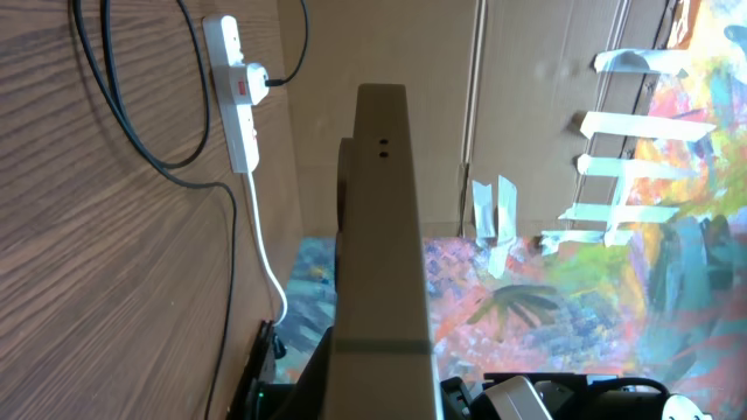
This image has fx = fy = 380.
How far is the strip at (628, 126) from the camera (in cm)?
99.7
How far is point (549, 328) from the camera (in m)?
1.29
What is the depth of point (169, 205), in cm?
38.4
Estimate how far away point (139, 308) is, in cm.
33.1
